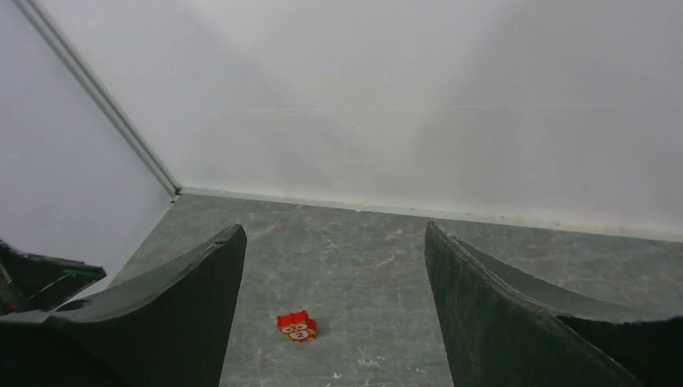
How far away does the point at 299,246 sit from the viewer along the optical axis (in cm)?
78.7

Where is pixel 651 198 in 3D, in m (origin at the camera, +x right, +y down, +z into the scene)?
(0.485, 0.007, 0.591)

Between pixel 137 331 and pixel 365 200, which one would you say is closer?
pixel 137 331

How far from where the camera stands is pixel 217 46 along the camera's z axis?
26.15 inches

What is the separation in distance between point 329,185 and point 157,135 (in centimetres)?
45.6

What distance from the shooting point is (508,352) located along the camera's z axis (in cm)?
7.8

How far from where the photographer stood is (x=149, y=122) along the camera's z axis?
0.895m

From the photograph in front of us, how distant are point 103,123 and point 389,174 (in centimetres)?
68.4

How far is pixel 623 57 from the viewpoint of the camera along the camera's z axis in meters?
0.463

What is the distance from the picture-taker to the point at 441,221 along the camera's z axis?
0.740 metres

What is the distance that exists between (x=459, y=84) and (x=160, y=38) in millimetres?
546

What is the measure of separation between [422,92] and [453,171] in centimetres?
17.0

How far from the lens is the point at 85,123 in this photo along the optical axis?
84.4cm

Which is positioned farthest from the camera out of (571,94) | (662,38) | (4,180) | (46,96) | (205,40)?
(46,96)

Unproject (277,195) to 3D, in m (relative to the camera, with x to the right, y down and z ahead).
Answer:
(-0.156, 0.005, 0.915)

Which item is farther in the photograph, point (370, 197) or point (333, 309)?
point (370, 197)

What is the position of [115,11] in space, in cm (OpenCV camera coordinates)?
(-41.8, -33.6, 68.2)

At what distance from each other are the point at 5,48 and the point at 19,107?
4.29 inches

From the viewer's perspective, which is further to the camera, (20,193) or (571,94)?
(20,193)

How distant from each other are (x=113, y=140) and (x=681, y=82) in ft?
3.519

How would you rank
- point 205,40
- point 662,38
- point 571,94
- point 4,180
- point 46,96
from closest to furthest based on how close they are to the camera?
point 662,38 < point 571,94 < point 205,40 < point 4,180 < point 46,96

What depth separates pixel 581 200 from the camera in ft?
2.101

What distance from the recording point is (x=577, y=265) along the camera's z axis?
61.1 cm
